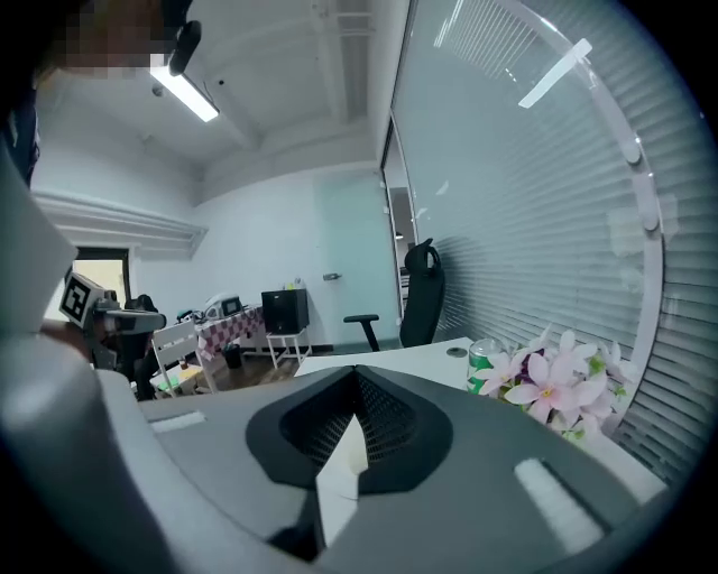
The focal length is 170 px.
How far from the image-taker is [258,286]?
214.2 centimetres

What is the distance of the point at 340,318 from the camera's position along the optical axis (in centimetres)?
214.5

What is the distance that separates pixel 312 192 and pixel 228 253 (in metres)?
1.537

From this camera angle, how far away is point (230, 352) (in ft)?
5.849

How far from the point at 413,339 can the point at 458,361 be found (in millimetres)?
393

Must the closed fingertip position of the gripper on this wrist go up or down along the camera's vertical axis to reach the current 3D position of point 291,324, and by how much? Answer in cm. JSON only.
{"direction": "down", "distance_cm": 41.5}

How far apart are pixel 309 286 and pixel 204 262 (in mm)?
1878

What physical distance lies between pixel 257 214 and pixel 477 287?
260.2 cm

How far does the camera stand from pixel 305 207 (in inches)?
80.48

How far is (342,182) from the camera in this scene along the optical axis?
201.3 cm

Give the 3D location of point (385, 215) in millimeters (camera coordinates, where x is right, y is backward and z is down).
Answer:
(317, -2035, -855)

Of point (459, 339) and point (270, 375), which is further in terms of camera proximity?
point (270, 375)

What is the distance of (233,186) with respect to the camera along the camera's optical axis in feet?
6.780

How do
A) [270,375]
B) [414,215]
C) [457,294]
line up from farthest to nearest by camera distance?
[270,375]
[414,215]
[457,294]

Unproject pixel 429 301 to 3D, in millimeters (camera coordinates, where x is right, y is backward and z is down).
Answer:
(296, -695, 76)

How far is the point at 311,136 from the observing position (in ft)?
6.617

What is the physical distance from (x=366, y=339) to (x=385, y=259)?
3.484 ft

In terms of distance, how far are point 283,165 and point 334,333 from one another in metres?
2.520

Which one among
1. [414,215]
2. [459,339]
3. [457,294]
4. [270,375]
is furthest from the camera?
[270,375]

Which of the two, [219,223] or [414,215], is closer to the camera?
[414,215]

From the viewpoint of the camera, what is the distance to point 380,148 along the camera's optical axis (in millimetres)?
1643

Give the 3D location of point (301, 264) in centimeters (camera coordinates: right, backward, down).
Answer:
(-76.2, -210.3, -25.0)

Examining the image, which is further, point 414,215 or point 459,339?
point 414,215

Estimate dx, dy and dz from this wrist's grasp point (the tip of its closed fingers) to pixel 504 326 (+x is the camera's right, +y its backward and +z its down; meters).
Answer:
(0.469, -0.329, 0.087)

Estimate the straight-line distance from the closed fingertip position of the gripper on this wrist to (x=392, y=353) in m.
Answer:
0.494

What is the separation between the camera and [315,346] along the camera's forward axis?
2179mm

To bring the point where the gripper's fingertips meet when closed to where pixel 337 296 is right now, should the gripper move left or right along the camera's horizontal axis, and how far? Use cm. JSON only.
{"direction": "left", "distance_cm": 28.7}
